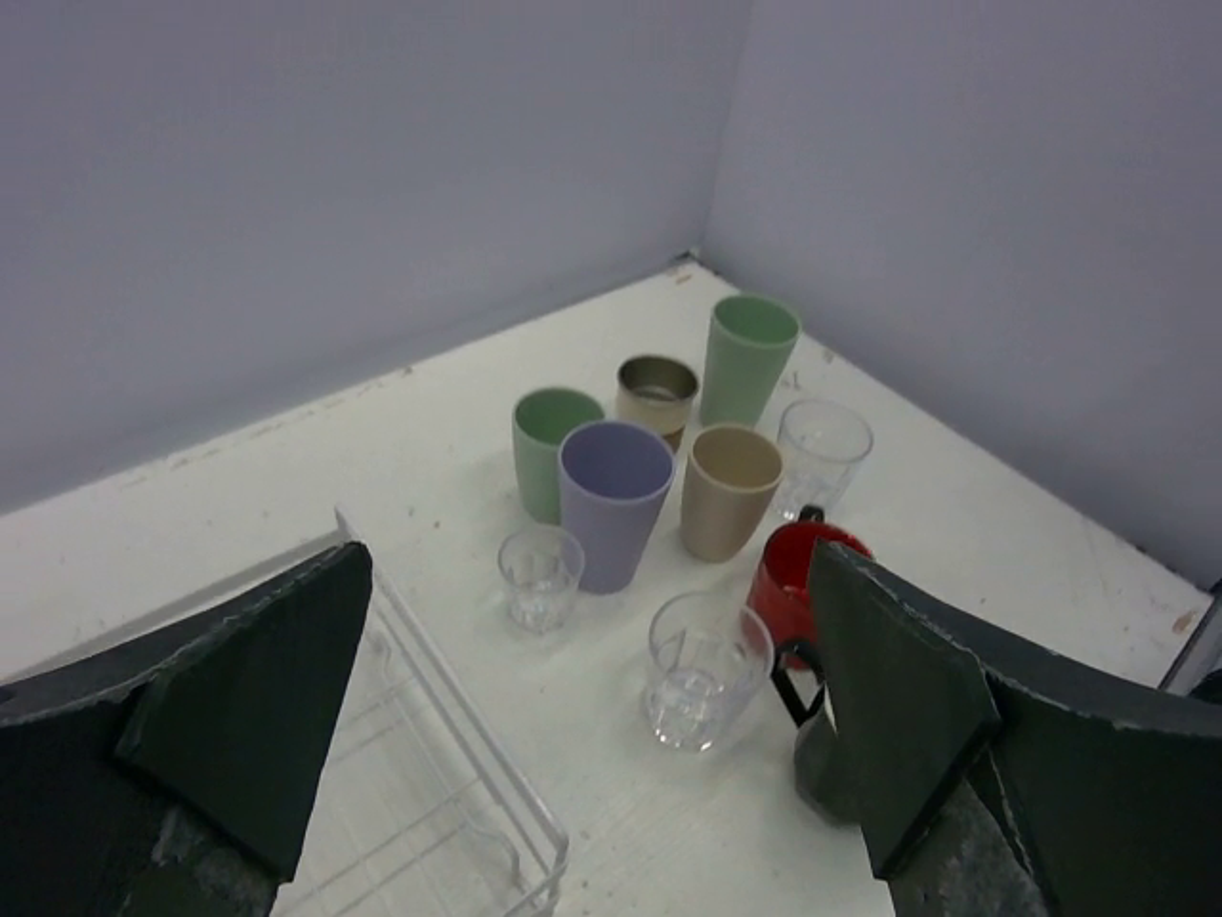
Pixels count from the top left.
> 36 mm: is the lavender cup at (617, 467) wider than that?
yes
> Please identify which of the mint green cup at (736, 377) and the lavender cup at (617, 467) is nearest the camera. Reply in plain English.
Of the mint green cup at (736, 377) and the lavender cup at (617, 467), the one in front from the camera's view is the lavender cup.
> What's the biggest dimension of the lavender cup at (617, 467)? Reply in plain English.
The overall length of the lavender cup at (617, 467) works out to 139 mm.
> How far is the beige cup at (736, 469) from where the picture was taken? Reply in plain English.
By my estimate, the beige cup at (736, 469) is 648 mm from the camera.
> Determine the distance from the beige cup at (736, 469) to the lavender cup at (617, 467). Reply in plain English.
In the real scene, the beige cup at (736, 469) and the lavender cup at (617, 467) are separated by 114 mm, point to point.
